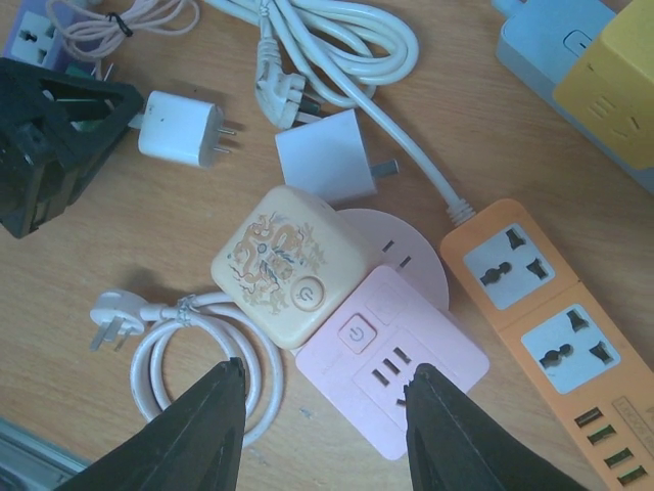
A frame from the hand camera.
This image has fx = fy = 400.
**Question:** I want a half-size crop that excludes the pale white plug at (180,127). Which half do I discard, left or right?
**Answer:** left

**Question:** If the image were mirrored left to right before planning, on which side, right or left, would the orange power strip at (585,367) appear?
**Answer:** left

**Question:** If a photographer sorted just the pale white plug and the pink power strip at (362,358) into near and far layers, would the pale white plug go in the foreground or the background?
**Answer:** the background

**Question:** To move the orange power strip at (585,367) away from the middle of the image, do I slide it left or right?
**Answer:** right

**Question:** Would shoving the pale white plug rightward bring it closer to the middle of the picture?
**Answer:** yes

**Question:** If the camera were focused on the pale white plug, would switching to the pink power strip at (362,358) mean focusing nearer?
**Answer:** yes

